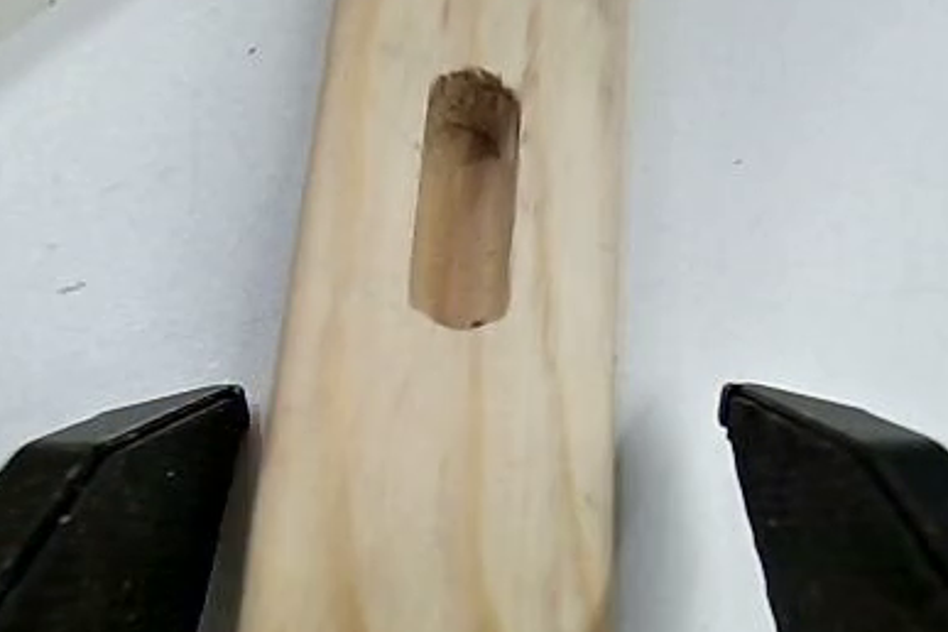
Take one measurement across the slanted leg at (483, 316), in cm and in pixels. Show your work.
True size ≈ 3.6 cm
Opposite edges: (287, 312), (615, 320)
Size in pixels = √((615 − 287)² + (320 − 312)²) = 328 px
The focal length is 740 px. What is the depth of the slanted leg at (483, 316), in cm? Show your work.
Depth = focal length × true size ÷ size in pixels = 740 × 3.6 ÷ 328 = 8.1 cm
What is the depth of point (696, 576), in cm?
10.2
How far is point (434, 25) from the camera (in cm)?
9.3
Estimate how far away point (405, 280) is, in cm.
8.2
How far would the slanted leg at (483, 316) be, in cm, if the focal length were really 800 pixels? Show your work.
Depth = focal length × true size ÷ size in pixels = 800 × 3.6 ÷ 328 = 8.8 cm
